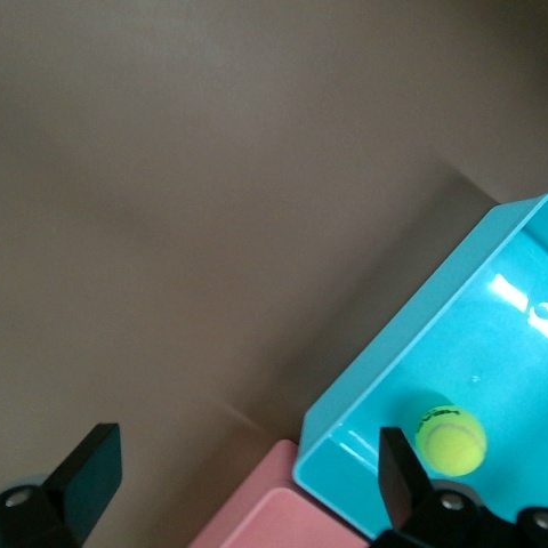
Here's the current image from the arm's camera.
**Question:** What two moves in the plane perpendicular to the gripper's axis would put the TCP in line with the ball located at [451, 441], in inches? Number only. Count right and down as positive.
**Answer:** (+6.7, +4.8)

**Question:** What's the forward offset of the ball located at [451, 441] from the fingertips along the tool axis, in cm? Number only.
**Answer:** 22.9

